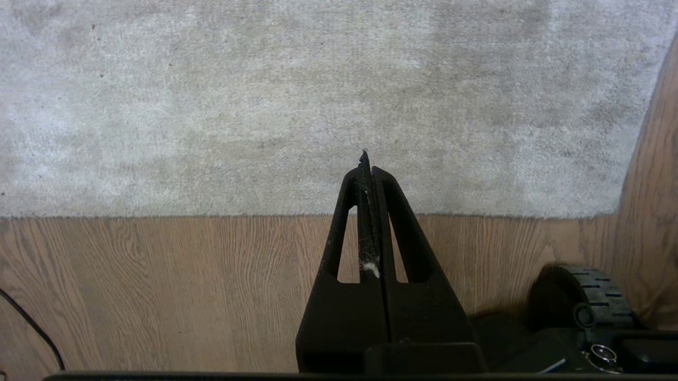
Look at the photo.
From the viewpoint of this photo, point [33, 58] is 46 centimeters away.
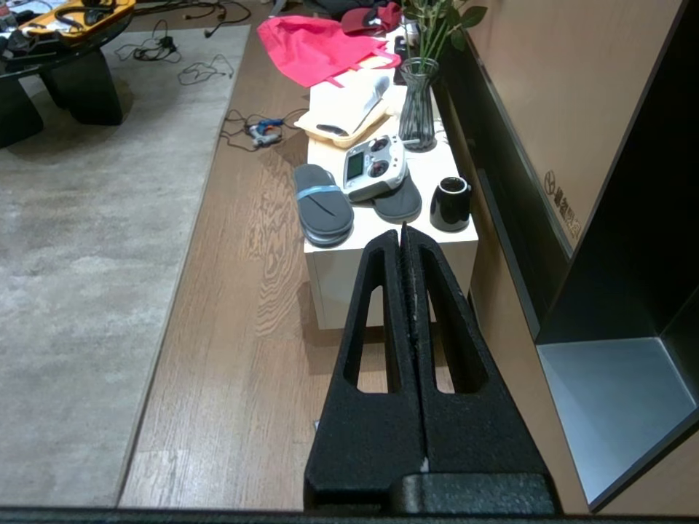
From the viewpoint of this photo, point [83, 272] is 154 centimeters away.
